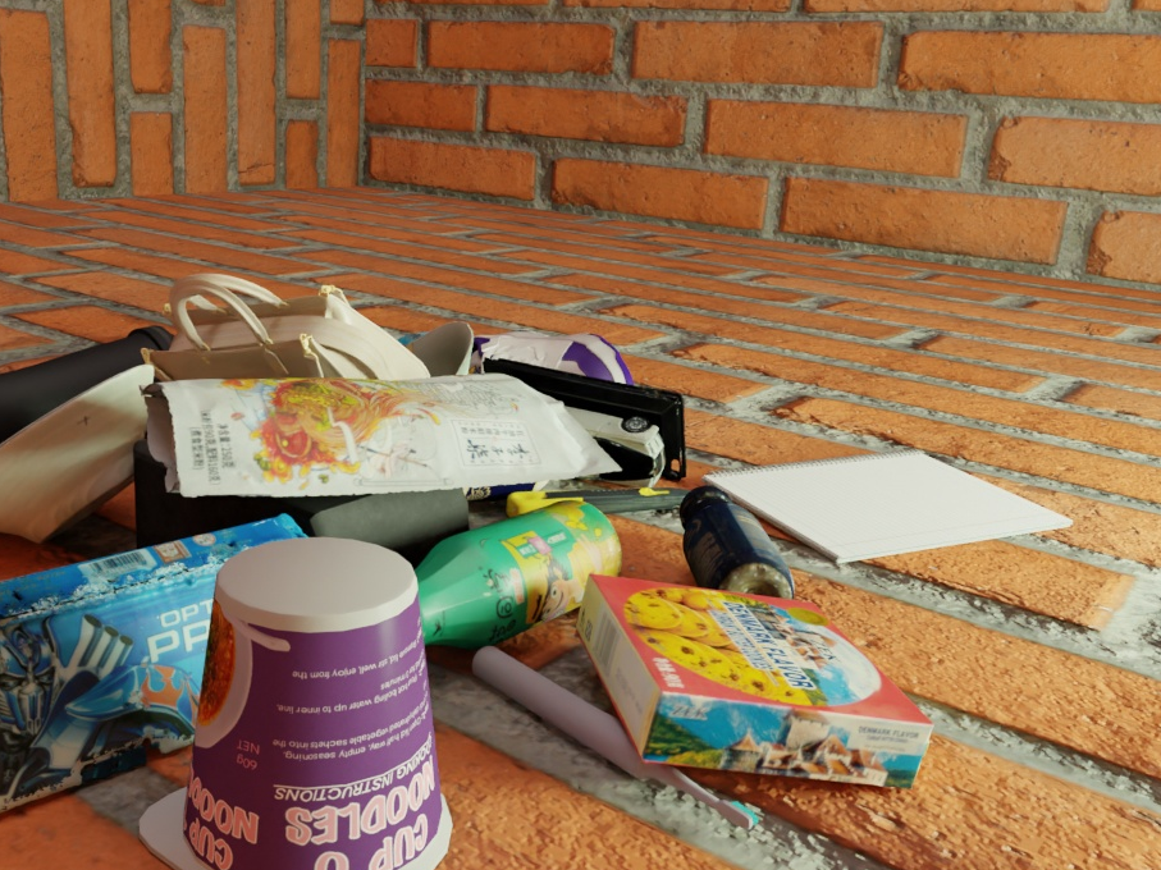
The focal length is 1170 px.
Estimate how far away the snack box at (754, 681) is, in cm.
61.8
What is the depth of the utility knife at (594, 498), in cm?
93.1
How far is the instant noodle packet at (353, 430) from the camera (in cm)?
72.0
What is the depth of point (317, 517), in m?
0.75
